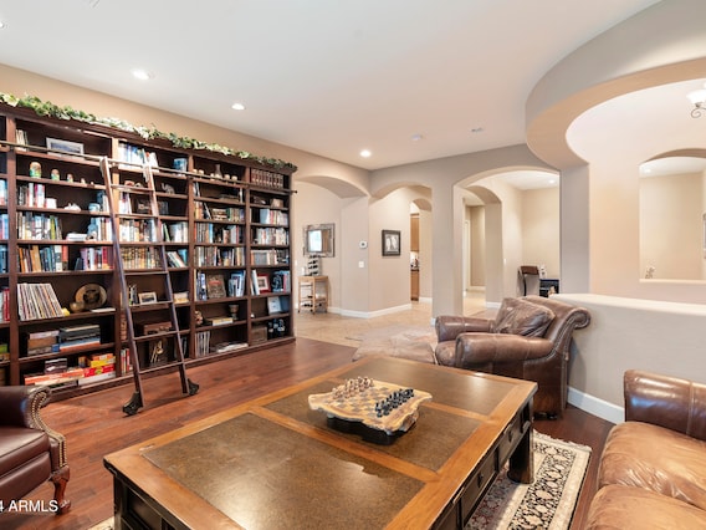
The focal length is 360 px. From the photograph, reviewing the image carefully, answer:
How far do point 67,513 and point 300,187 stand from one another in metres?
7.40

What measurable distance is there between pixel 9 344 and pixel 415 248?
8.23 meters

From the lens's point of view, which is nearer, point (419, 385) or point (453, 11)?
point (419, 385)

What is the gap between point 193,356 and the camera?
428cm

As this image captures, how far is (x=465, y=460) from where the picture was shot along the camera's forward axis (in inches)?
48.1

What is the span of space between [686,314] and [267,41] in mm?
3508

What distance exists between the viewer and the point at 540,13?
2.36 m

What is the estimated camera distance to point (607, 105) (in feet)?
13.7

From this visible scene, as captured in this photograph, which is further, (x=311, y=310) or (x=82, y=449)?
(x=311, y=310)

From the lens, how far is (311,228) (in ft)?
27.4

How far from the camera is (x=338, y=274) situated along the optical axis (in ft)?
25.6

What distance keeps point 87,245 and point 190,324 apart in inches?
50.9

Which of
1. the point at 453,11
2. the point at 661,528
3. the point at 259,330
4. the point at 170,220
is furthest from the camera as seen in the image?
the point at 259,330

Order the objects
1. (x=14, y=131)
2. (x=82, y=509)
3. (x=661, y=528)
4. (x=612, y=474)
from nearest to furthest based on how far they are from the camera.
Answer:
(x=661, y=528) < (x=612, y=474) < (x=82, y=509) < (x=14, y=131)

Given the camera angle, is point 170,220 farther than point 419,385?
Yes

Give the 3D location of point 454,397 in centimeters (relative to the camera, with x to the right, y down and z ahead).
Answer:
(51, 67, 179)

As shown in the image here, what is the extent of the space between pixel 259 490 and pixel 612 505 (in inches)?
44.5

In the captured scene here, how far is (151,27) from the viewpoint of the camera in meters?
2.63

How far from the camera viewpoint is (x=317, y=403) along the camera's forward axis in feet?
5.15

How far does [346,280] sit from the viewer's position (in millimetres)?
7610

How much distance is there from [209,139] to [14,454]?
381 cm

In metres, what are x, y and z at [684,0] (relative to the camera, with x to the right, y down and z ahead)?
(2.04, -1.62, 2.13)

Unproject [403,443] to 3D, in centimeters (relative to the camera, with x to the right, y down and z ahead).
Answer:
(19, 67, 135)
